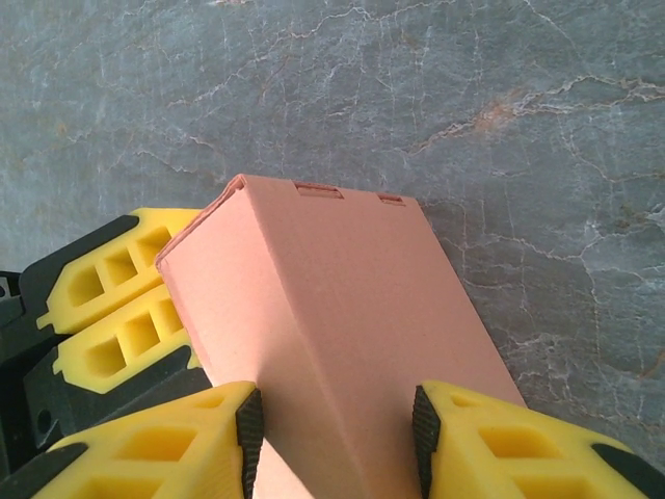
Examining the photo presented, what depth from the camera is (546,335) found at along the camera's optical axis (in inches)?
5.79

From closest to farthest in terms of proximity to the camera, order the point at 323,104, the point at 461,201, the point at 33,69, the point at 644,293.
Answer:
the point at 644,293
the point at 461,201
the point at 323,104
the point at 33,69

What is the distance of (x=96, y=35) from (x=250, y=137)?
198 mm

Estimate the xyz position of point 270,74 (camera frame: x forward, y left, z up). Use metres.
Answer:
(0.214, 0.035, 0.091)

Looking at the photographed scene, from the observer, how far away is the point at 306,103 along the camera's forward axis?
0.664 feet

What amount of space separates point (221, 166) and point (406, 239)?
143 mm

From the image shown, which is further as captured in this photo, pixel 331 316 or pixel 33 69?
pixel 33 69

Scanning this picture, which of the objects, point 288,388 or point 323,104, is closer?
point 288,388

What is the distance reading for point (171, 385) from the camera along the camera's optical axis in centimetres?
10.6

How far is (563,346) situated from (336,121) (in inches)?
5.29

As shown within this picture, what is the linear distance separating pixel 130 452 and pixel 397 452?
5.3 cm

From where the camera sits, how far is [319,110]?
0.650 ft

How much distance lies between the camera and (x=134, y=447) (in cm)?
6.6

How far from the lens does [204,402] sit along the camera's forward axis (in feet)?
0.26

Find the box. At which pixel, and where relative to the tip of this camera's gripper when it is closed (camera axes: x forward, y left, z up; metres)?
(323,301), offset (-0.002, 0.003, 0.023)

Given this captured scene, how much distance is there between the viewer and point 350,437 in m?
0.08

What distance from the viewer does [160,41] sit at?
0.27 meters

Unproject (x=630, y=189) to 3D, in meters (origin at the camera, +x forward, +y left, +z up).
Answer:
(0.130, -0.095, 0.018)
